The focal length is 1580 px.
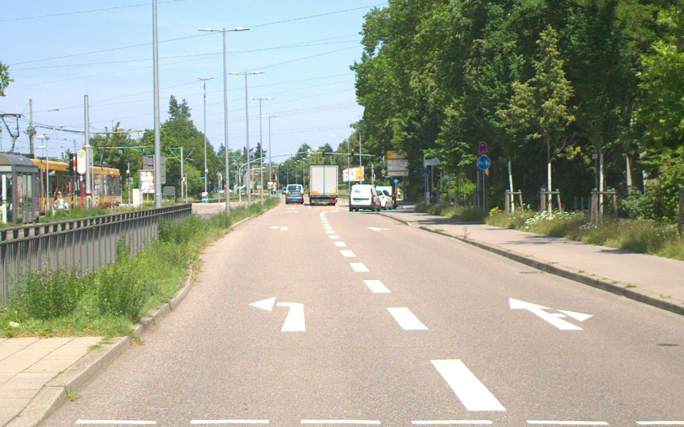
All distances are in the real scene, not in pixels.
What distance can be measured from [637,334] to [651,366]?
302cm

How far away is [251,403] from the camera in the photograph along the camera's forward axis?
1085cm

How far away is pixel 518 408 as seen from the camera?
35.3 ft

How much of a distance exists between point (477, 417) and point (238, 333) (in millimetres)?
6291

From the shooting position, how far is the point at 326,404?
1088cm

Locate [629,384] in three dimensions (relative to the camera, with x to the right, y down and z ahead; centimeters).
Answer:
(220, 129, 1206)

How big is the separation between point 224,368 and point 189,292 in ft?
25.1

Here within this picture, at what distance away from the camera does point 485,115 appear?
70204 mm

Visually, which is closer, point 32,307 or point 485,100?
point 32,307

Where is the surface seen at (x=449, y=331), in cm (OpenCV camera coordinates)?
(112, 122, 1634)

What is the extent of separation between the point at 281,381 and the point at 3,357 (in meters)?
2.43

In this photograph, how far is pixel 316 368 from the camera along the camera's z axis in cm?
1282

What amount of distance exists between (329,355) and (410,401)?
120 inches

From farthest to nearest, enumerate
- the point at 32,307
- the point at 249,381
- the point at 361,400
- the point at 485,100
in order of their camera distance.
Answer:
the point at 485,100 → the point at 32,307 → the point at 249,381 → the point at 361,400

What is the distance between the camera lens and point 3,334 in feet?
47.8

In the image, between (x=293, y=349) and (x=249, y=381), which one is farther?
(x=293, y=349)

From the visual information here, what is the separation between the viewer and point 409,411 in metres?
10.6

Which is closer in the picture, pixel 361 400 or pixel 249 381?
pixel 361 400

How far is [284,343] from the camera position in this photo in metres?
15.1

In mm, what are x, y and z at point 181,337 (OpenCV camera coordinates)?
(-1605, 1230, 15739)

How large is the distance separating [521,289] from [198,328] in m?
7.99

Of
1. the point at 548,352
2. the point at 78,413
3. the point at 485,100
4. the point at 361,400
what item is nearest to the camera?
the point at 78,413

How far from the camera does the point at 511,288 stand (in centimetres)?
2359
